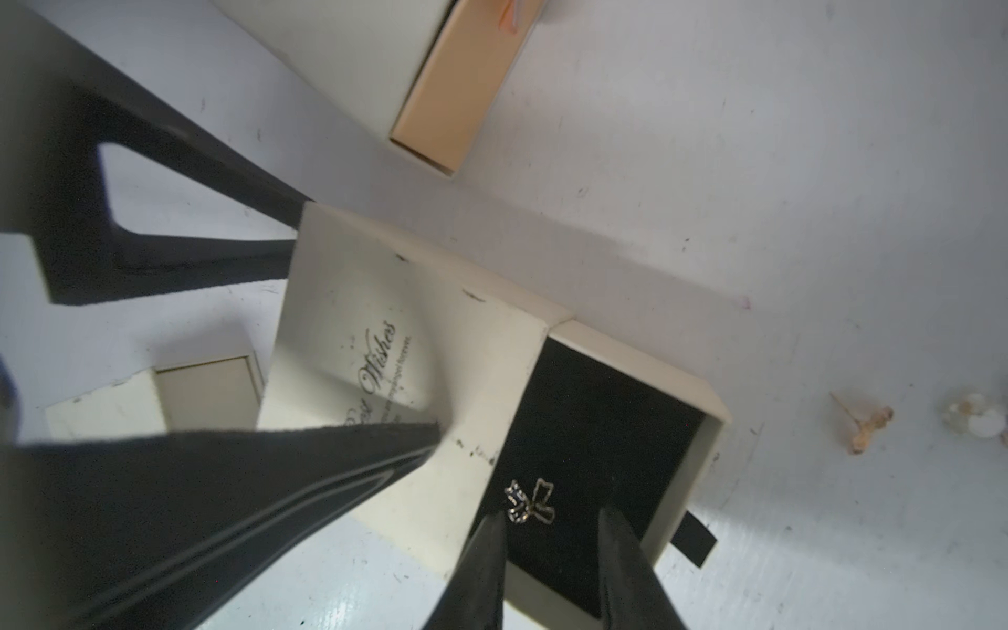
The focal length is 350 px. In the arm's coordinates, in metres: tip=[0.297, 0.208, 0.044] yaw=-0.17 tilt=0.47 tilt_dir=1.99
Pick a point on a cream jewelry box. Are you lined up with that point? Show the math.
Cream jewelry box: pixel (391, 327)
Going straight down, the gripper lands at: (554, 473)
Offset right in the picture ≈ -0.042 m
Offset up in the picture ≈ 0.049 m
Picture right, in the arm's axes = (cos(yaw), sin(yaw)) = (cos(-0.17), sin(-0.17)) = (0.986, -0.169)
Picture up, in the arm's axes = (-sin(yaw), cos(yaw)) = (0.169, 0.986)
Move = offset right × picture right + offset up × picture up = -0.042 × (0.986, -0.169) + 0.049 × (0.169, 0.986) = (-0.033, 0.055) m
Goal = tip + move = (0.297, 0.208) + (-0.033, 0.055) = (0.264, 0.263) m
Length of the move = √((-0.033)² + 0.055²) = 0.064 m
Lined up (within 0.02 m)? 0.064 ≥ 0.02, so no
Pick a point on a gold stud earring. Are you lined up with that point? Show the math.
Gold stud earring: pixel (867, 424)
Going straight down, the gripper lands at: (554, 473)
Offset right in the picture ≈ 0.088 m
Offset up in the picture ≈ 0.024 m
Picture right, in the arm's axes = (cos(yaw), sin(yaw)) = (cos(-0.17), sin(-0.17)) = (0.986, -0.169)
Picture up, in the arm's axes = (-sin(yaw), cos(yaw)) = (0.169, 0.986)
Move = offset right × picture right + offset up × picture up = 0.088 × (0.986, -0.169) + 0.024 × (0.169, 0.986) = (0.091, 0.009) m
Goal = tip + move = (0.297, 0.208) + (0.091, 0.009) = (0.388, 0.217) m
Length of the move = √(0.091² + 0.009²) = 0.091 m
Lined up (within 0.02 m)? 0.091 ≥ 0.02, so no
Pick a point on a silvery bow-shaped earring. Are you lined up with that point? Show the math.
Silvery bow-shaped earring: pixel (526, 506)
Going straight down, the gripper lands at: (554, 473)
Offset right in the picture ≈ -0.010 m
Offset up in the picture ≈ -0.013 m
Picture right, in the arm's axes = (cos(yaw), sin(yaw)) = (cos(-0.17), sin(-0.17)) = (0.986, -0.169)
Picture up, in the arm's axes = (-sin(yaw), cos(yaw)) = (0.169, 0.986)
Move = offset right × picture right + offset up × picture up = -0.010 × (0.986, -0.169) + (-0.013) × (0.169, 0.986) = (-0.012, -0.011) m
Goal = tip + move = (0.297, 0.208) + (-0.012, -0.011) = (0.285, 0.197) m
Length of the move = √((-0.012)² + (-0.011)²) = 0.016 m
Lined up (within 0.02 m)? 0.016 < 0.02, so yes
